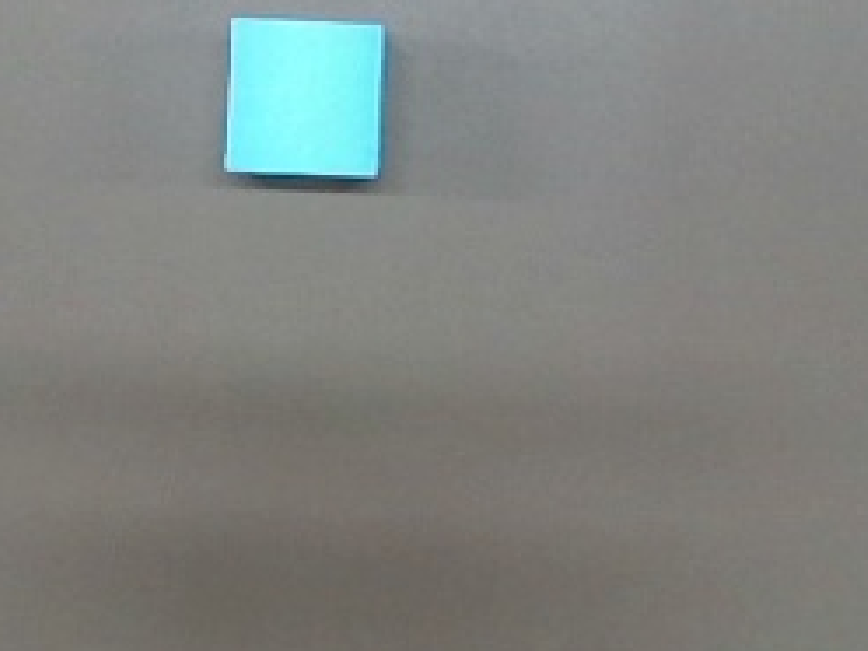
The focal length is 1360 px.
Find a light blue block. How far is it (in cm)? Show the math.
Pixel: (306, 92)
Opposite edges: (302, 178), (309, 21)
Size in the image = √((309 − 302)² + (178 − 21)²) = 157 px
Real size ≈ 6.3 cm
Distance = focal length × real size / size in the image = 1360 × 6.3 / 157 = 54.6 cm
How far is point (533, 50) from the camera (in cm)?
59.0
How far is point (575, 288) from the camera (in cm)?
60.3
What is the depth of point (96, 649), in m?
0.634
